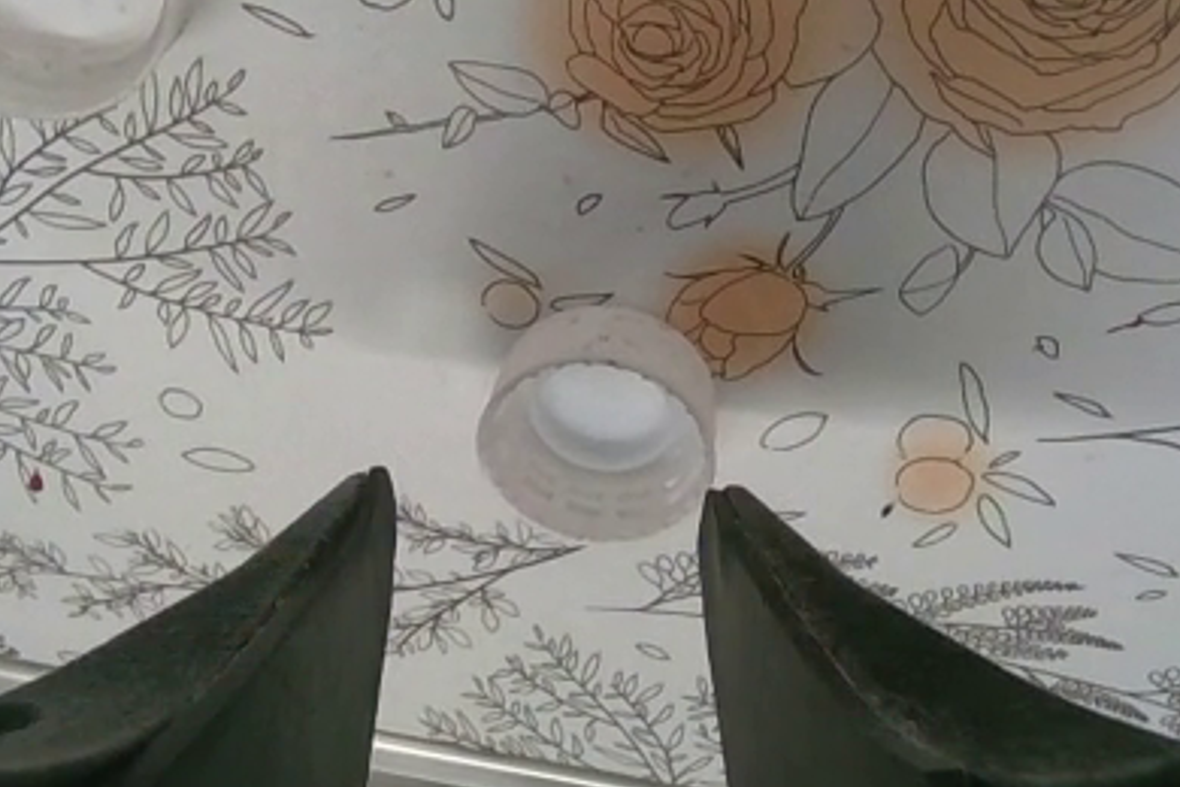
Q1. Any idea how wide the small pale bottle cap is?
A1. 30 millimeters

